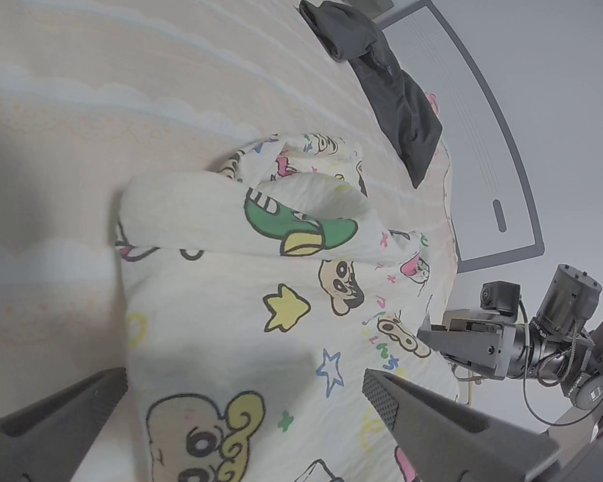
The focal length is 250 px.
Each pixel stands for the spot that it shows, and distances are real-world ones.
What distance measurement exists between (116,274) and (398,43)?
1.78 metres

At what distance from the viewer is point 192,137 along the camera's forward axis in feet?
0.40

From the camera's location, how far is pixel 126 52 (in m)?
0.10

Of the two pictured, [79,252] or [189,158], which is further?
[189,158]

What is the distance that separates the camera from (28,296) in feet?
0.16

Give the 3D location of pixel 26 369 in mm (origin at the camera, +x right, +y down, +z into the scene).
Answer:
(-82, 41, 42)

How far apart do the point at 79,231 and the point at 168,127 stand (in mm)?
71

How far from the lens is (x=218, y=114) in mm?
142

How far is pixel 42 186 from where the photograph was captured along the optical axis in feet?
0.19

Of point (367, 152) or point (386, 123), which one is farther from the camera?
point (386, 123)

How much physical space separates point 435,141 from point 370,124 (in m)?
0.22

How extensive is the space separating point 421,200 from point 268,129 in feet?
1.99

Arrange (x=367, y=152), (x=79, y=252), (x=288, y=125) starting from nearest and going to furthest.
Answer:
(x=79, y=252), (x=288, y=125), (x=367, y=152)

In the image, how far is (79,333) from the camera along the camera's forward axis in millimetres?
60

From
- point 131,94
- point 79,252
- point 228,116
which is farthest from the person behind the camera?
point 228,116

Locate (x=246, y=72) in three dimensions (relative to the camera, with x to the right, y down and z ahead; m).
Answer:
(-0.039, -0.138, 0.180)

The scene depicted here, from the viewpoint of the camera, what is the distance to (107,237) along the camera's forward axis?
0.08 m

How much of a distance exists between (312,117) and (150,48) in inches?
6.85

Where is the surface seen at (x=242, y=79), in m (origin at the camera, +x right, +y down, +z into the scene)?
(-0.040, -0.127, 0.173)

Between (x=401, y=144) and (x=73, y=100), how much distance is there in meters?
0.64

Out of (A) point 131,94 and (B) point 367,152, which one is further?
(B) point 367,152

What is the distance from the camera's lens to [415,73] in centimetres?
124.7

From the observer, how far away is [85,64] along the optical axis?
0.08 m
